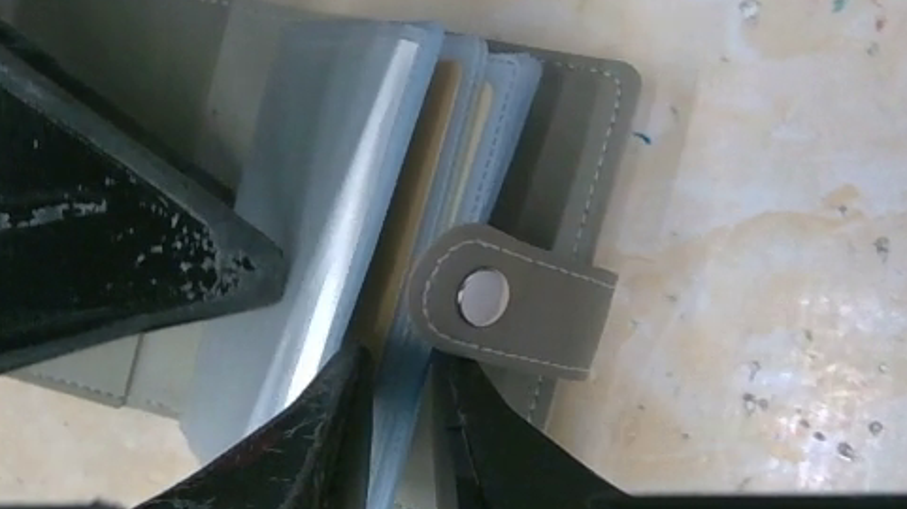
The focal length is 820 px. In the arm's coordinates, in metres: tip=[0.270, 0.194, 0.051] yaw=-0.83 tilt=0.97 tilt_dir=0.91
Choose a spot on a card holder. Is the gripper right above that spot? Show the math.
Card holder: pixel (172, 40)
Going straight down, the gripper lands at: (403, 360)
Offset right in the picture ~ -0.070 m
Offset up in the picture ~ 0.078 m
Picture right, in the arm's axes = (cos(yaw), sin(yaw)) = (cos(-0.83), sin(-0.83)) = (0.675, -0.738)
Picture up, in the arm's axes = (-sin(yaw), cos(yaw)) = (0.738, 0.675)
Move = offset right * picture right + offset up * picture up = -0.070 * (0.675, -0.738) + 0.078 * (0.738, 0.675) = (0.010, 0.104) m
New position = tip + move = (0.270, 0.194) + (0.010, 0.104) = (0.280, 0.298) m
Length of the move = sqrt(0.010**2 + 0.104**2) = 0.104 m
Lined up (within 0.02 m)? 0.104 >= 0.02, so no
